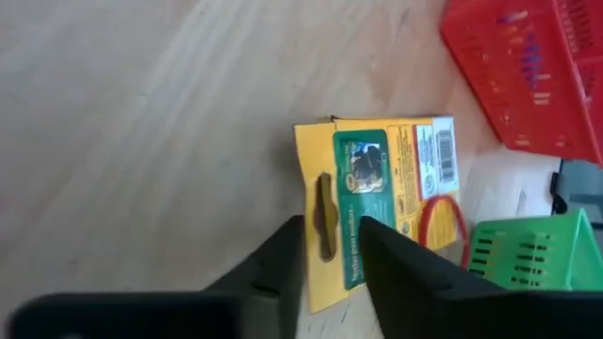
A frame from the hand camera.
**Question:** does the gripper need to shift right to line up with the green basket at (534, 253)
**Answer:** Yep

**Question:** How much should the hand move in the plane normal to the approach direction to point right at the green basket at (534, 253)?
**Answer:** Right 0.117 meters and down 0.044 meters

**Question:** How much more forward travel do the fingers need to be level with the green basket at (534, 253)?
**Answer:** 0.046 meters

